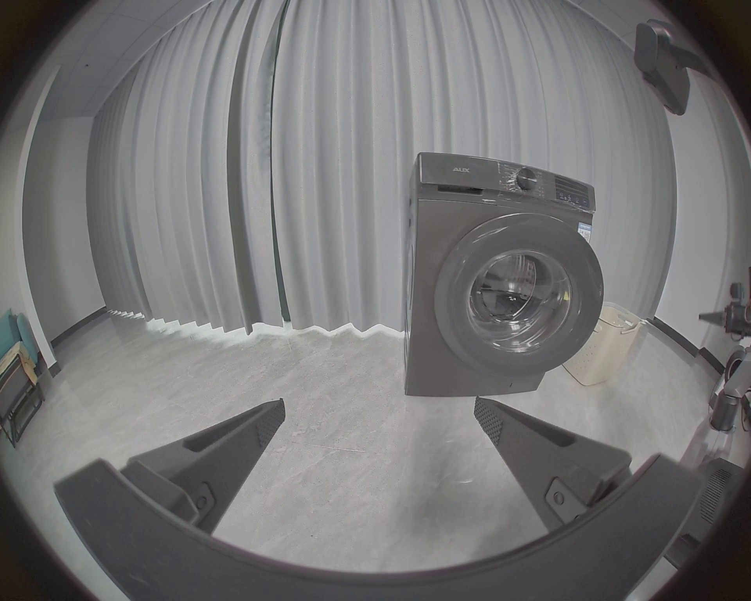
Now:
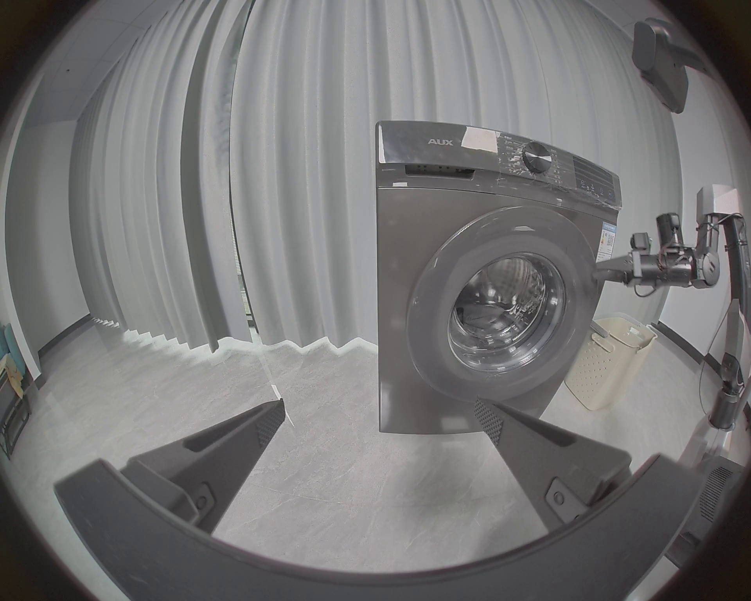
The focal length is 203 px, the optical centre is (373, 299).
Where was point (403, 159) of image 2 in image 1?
[436, 180]
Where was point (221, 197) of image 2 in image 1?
[262, 196]
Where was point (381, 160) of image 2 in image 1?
[421, 180]
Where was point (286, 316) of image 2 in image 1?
[316, 303]
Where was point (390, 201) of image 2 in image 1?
[425, 210]
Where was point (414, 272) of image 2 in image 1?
[440, 258]
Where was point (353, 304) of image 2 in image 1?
[377, 294]
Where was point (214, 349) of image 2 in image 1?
[248, 332]
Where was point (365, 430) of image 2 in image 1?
[392, 394]
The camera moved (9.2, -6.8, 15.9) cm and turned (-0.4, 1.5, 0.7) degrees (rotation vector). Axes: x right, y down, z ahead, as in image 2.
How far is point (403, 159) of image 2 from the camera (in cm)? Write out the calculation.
In image 1: (436, 180)
Lens distortion: too large to triangulate
Estimated depth ~ 29.3 cm
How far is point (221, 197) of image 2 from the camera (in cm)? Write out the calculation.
In image 1: (262, 196)
Lens distortion: too large to triangulate
Estimated depth ~ 73.9 cm
